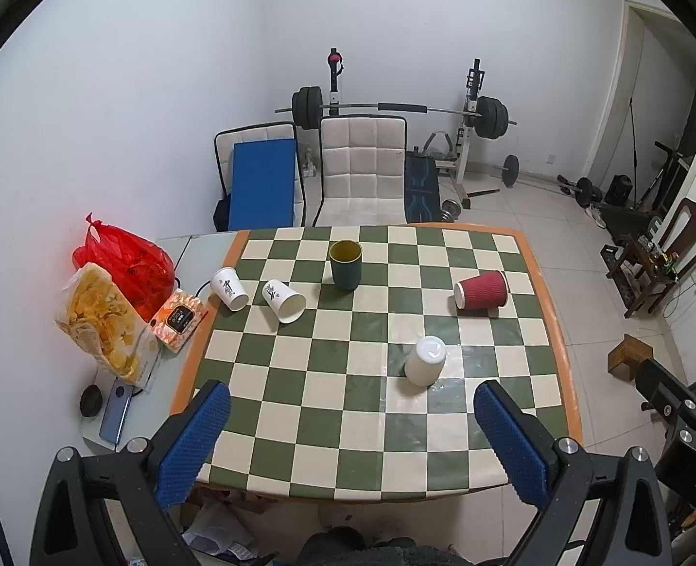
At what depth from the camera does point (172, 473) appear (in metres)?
0.063

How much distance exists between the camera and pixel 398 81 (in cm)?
189.1

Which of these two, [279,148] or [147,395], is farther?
[279,148]

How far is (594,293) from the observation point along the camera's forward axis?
1556 millimetres

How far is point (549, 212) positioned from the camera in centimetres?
214.5

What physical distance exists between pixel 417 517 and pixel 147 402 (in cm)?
103.2

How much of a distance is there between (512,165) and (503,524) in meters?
2.645

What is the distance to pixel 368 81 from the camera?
1.903m

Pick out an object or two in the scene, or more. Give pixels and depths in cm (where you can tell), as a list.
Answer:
- red ribbed cup (480,290): 61.3 cm
- snack bag (102,321): 42.8 cm
- phone (115,415): 49.1 cm
- checkered table (348,432): 50.0 cm
- barbell rack (397,111)
- plain white cup (426,361): 49.5 cm

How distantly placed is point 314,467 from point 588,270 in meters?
2.290

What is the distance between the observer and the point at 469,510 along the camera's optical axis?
2.844ft

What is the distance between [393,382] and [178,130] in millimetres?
1151

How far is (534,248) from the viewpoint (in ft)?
6.033

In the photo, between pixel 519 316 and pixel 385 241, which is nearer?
pixel 519 316

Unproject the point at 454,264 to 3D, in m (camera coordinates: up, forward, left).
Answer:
(0.050, 0.753, -0.281)

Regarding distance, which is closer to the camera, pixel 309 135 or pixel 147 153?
pixel 147 153

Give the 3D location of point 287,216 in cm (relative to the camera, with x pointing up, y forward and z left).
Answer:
(29.3, 126.3, 26.2)

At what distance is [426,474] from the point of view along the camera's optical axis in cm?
43.8
